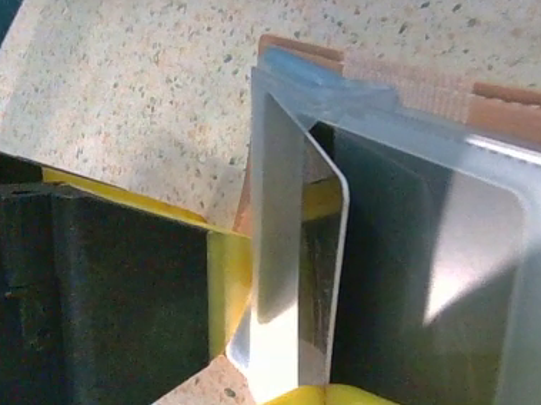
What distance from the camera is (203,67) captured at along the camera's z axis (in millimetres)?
221

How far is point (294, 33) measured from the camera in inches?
7.14

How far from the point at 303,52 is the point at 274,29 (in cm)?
1.9

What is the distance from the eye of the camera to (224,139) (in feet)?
0.669

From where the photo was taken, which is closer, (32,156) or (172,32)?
(172,32)

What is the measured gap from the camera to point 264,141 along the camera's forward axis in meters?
0.169

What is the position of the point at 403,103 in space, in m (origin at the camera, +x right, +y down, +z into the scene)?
(0.035, -0.026, 0.143)

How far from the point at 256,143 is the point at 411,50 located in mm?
56

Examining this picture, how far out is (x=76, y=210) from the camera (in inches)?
4.91

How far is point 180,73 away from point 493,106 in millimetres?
142

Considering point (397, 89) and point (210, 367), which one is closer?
point (397, 89)

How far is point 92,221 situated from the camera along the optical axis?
0.416 feet

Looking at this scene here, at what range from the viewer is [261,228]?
16.2cm

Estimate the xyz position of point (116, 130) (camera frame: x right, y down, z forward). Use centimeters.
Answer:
(-7.2, -3.4, 27.1)

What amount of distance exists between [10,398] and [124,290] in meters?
0.034

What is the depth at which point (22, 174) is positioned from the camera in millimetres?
174

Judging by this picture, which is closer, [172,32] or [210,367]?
[210,367]
